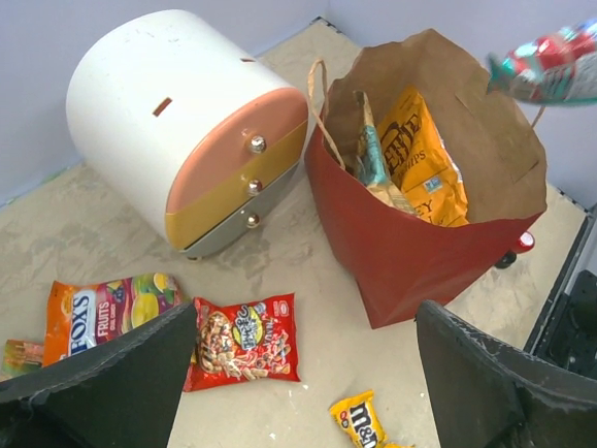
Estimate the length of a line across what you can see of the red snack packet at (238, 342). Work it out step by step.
Physical size ~ 9.2 cm
Opposite edges: (236, 306), (241, 381)
Size in the image = sqrt((241 - 236)**2 + (381 - 306)**2) = 75 px
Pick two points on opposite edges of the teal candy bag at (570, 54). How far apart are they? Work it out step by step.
Physical size ~ 4.9 cm
Opposite edges: (568, 27), (575, 104)
Size in the image = sqrt((575 - 568)**2 + (104 - 27)**2) = 77 px
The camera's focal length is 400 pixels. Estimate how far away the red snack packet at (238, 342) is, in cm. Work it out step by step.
Depth = focal length * physical size / size in the image = 400 * 9.2 / 75 = 49.1 cm
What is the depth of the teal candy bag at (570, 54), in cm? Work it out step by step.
Depth = focal length * physical size / size in the image = 400 * 4.9 / 77 = 25.5 cm
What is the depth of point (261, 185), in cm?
49.3
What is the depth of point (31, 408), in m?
0.063
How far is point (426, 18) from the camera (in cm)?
80.0
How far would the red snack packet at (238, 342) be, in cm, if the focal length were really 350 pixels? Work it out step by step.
Depth = focal length * physical size / size in the image = 350 * 9.2 / 75 = 42.9 cm
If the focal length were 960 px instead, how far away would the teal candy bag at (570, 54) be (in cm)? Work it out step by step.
Depth = focal length * physical size / size in the image = 960 * 4.9 / 77 = 61.1 cm
